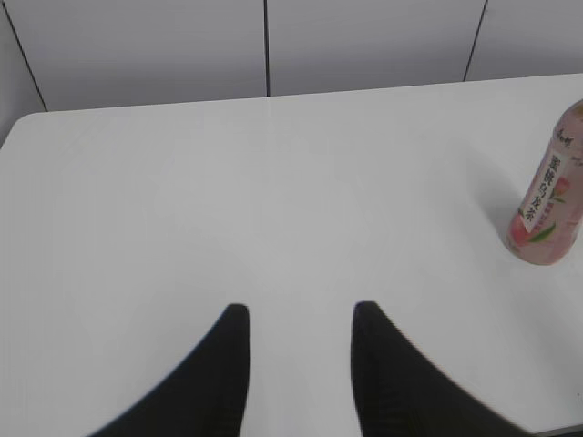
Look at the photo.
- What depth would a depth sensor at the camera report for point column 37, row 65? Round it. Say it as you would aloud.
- fifty-nine centimetres
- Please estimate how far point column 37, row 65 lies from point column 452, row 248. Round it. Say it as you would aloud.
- fifty-six centimetres
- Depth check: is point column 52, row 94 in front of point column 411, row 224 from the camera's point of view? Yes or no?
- no
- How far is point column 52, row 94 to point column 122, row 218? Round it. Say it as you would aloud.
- twenty-nine centimetres
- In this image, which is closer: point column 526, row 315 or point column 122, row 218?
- point column 526, row 315
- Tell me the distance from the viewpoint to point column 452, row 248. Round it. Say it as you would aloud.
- forty-two centimetres
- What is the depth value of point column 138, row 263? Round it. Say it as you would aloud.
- forty-one centimetres
